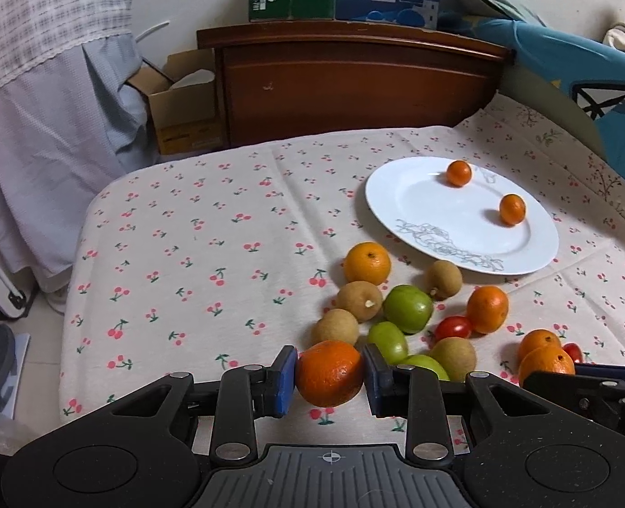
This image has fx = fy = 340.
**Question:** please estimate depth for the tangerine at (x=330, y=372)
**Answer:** 128 millimeters

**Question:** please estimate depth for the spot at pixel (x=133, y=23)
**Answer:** 610 millimeters

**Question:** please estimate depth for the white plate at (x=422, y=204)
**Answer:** 323 millimeters

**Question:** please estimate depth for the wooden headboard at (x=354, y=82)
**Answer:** 450 millimeters

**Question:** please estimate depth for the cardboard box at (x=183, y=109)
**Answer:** 541 millimeters

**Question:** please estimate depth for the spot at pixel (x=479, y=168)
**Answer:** 374 millimeters

